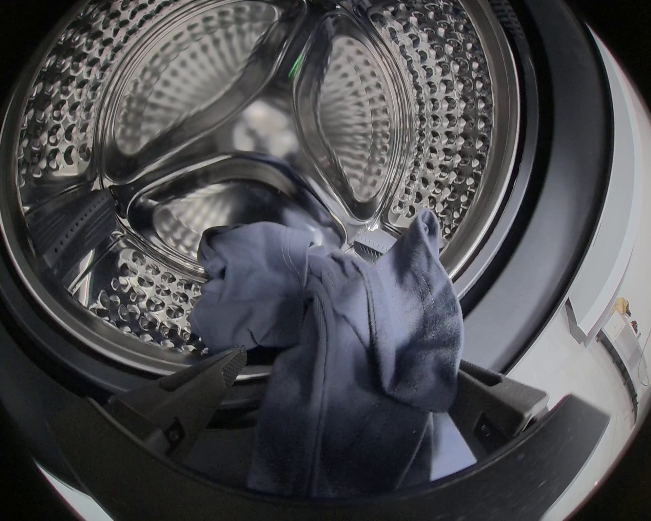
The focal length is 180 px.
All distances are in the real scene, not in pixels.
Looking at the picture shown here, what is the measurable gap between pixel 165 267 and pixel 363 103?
1.353 ft

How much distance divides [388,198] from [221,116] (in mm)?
308

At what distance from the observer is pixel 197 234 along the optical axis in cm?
23.7

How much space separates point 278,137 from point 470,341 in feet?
0.92

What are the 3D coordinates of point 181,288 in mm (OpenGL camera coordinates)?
(-209, -41, -209)

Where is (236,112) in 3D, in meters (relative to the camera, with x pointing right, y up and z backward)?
(-0.105, 0.175, -0.156)

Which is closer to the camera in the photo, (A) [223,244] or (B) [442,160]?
(A) [223,244]

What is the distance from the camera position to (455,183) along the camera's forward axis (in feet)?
0.68

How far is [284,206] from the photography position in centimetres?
26.2

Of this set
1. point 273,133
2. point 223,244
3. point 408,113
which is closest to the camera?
point 223,244

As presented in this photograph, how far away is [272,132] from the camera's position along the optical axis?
0.19 meters

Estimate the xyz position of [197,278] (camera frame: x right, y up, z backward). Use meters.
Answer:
(-0.209, -0.030, -0.247)

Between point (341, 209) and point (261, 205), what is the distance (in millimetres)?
136

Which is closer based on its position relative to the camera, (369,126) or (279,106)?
(279,106)

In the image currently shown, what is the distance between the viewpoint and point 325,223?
1.003 feet

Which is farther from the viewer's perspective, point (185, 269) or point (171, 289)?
point (185, 269)

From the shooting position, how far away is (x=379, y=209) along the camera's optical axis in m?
0.34

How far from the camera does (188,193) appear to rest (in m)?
0.20

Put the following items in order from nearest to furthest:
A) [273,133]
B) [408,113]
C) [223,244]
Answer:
[223,244] → [273,133] → [408,113]

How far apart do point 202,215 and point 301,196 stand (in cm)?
15.2

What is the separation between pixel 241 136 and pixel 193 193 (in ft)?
0.34

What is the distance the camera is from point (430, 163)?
23.9 cm

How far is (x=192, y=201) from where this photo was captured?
0.21 metres
